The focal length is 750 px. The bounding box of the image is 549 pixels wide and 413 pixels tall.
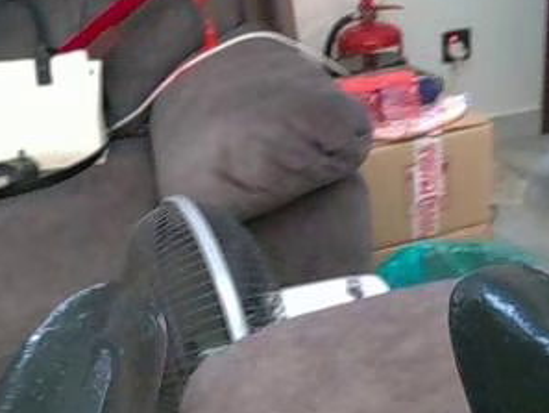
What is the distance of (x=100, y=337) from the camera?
0.078m

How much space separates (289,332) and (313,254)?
17.71 inches

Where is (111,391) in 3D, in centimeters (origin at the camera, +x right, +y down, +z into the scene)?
(-1.6, 1.8, 7.1)

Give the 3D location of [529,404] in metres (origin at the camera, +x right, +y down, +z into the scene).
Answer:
(0.027, 0.021, 0.079)

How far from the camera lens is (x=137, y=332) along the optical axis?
8.6cm

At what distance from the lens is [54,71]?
1170 millimetres

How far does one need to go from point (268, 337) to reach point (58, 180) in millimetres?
685

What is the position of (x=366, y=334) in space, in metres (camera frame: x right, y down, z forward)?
(0.058, 0.082, 0.476)

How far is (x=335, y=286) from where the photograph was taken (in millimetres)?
785

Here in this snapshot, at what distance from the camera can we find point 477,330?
94 mm

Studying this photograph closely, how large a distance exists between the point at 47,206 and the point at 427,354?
0.705 metres

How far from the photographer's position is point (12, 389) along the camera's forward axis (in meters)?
0.068

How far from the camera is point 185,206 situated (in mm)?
701

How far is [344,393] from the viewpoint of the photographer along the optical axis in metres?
0.434

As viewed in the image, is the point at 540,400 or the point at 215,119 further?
the point at 215,119

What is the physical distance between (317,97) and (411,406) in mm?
560

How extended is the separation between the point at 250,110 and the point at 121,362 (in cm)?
86.5

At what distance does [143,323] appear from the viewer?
0.298ft

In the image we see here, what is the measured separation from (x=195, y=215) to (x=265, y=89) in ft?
1.039
